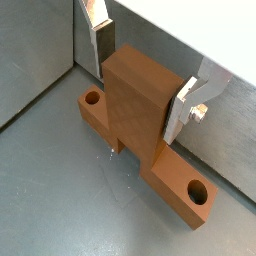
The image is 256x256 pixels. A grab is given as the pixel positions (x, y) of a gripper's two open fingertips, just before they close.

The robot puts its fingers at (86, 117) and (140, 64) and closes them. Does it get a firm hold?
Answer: Yes

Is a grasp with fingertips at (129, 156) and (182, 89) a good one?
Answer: Yes

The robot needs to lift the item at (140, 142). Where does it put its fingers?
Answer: [[100, 85], [177, 149]]

